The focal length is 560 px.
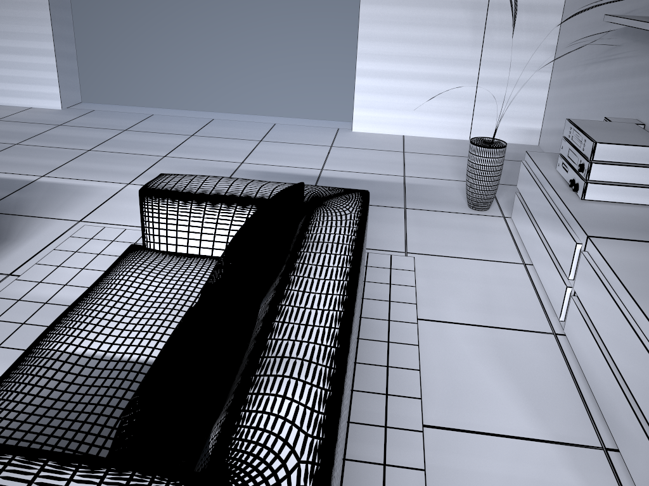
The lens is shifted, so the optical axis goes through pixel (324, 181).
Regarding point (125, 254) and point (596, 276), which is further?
point (125, 254)

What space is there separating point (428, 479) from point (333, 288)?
0.63 m

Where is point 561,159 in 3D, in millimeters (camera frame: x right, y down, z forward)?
(1192, -110, 2804)

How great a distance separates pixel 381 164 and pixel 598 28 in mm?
1752

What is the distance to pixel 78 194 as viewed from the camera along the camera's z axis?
137 inches

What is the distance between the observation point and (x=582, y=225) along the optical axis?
88.3 inches

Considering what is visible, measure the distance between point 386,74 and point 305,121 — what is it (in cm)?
97

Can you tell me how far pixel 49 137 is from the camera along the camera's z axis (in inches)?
180

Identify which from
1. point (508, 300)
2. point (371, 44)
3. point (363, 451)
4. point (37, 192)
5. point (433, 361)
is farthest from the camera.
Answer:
point (371, 44)

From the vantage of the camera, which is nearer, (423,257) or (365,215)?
(365,215)

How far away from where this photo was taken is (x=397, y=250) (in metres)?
2.94

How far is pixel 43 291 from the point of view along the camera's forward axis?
95.8 inches

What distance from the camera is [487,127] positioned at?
4985 millimetres

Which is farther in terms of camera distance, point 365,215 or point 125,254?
point 125,254

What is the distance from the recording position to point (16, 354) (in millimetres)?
2035

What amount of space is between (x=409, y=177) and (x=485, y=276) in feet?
4.60

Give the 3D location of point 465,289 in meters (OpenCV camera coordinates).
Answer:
(0.66, 0.51, 2.61)

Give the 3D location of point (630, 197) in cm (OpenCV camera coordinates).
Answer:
(135, 7, 245)

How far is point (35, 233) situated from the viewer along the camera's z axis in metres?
2.95

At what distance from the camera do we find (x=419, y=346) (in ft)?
7.18

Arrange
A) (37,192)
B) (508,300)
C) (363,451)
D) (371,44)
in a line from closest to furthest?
(363,451) → (508,300) → (37,192) → (371,44)

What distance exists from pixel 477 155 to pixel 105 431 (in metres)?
2.57

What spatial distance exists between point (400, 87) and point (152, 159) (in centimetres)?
222
